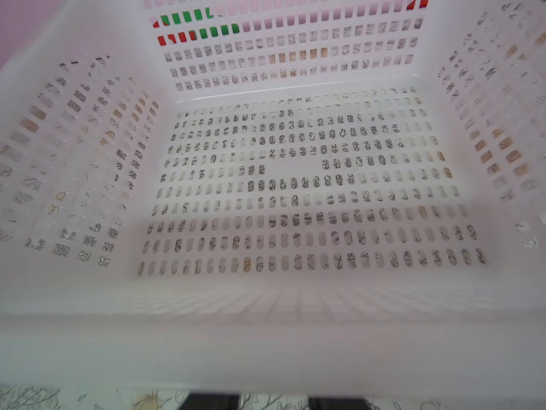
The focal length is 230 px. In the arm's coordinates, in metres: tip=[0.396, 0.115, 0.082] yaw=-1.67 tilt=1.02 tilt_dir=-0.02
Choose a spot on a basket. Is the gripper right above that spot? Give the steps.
Basket: pixel (267, 195)
Spot straight below the gripper: (285, 337)
Gap right in the image ~ -0.011 m
Gap up in the image ~ 0.101 m
Image right, in the arm's axes = (cos(yaw), sin(yaw)) = (cos(-1.67), sin(-1.67)) = (-0.099, -0.995)
Image up, in the arm's axes = (-sin(yaw), cos(yaw)) = (0.995, -0.099)
Move = gap right * image right + gap up * image up = -0.011 * (-0.099, -0.995) + 0.101 * (0.995, -0.099) = (0.102, 0.001) m
Goal = tip + move = (0.396, 0.115) + (0.102, 0.001) = (0.498, 0.116) m
Length of the move = sqrt(0.102**2 + 0.001**2) = 0.102 m
Lined up (within 0.02 m)? 0.102 >= 0.02, so no
